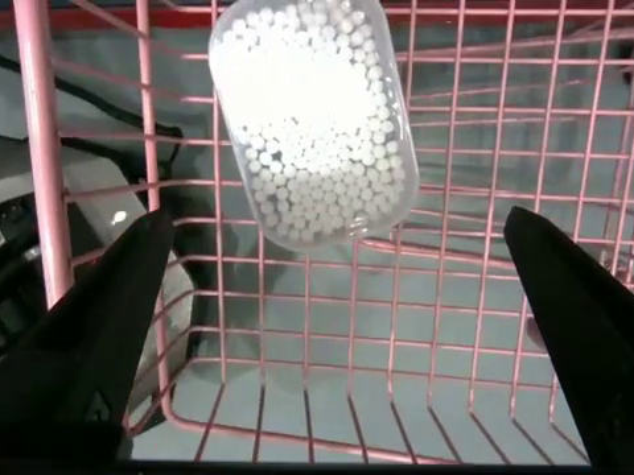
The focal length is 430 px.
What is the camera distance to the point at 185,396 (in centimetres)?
95.7

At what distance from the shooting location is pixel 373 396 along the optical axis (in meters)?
0.905

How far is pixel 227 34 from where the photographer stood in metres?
0.169

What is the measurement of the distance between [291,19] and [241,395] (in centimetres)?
89.3

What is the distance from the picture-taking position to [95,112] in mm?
836

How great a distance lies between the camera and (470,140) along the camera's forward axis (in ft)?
2.692

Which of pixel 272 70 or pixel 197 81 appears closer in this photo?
pixel 272 70

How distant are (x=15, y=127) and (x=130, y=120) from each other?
30.3 cm

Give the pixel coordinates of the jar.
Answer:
[316,119]

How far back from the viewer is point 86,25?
79.4cm

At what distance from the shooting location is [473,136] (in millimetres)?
818

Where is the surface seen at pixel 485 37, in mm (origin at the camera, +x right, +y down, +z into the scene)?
(288, -344, 747)

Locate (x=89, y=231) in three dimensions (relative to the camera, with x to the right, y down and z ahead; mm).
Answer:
(-376, -10, 693)

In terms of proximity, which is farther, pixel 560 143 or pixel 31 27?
pixel 560 143

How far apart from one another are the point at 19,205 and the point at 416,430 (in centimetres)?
88.2

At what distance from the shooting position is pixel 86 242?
2.298 ft

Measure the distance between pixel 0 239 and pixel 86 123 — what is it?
10.89 inches
